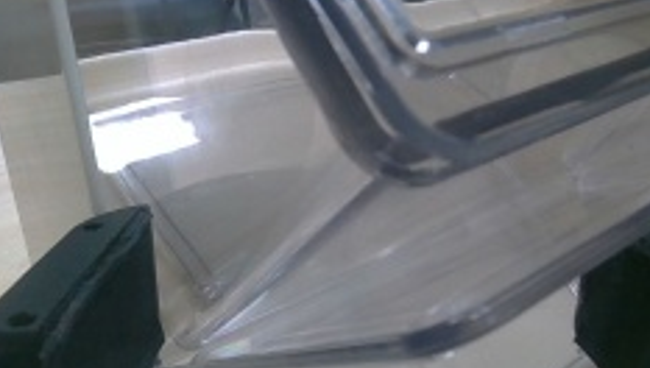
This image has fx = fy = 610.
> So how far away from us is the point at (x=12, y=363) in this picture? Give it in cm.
6.3 cm
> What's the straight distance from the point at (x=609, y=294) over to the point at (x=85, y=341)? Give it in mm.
76 mm
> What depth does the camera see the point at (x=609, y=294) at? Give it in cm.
9.3 cm
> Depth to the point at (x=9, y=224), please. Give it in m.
0.308 m
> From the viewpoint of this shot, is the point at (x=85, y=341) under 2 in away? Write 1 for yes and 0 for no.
0
